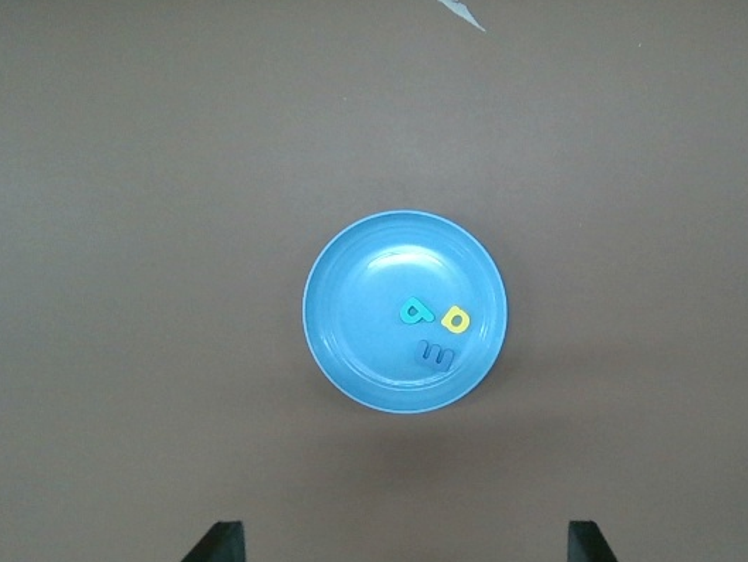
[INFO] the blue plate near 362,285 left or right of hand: left
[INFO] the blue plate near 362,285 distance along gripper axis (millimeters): 389
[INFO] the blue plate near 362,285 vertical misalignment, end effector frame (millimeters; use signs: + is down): -69
